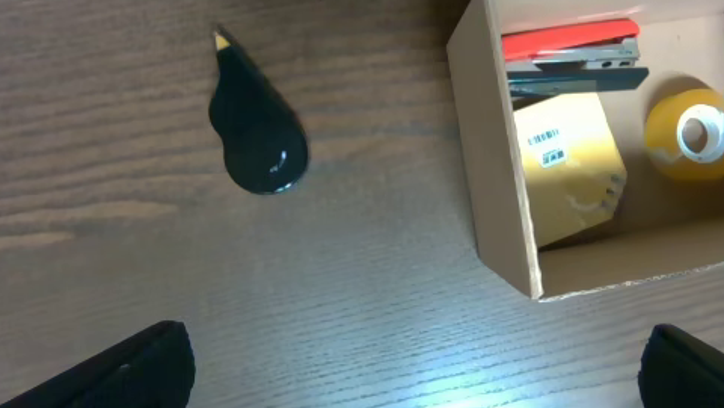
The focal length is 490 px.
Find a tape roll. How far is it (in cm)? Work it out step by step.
Position in the image: (694, 133)
Edges: (694, 89), (694, 180)
Size in pixels = 180 - 89 = 91 px
Physical size: about 5.5 cm
Depth = focal length * physical size / size in pixels = 490 * 5.5 / 91 = 29.6 cm
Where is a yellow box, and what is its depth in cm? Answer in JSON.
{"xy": [572, 170], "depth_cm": 29.0}
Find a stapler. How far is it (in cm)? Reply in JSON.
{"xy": [572, 49], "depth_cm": 28.4}
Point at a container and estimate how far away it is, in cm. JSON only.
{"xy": [507, 192], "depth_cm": 21.4}
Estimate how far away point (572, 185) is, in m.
0.290
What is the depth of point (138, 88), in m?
0.281
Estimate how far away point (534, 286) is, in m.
0.200
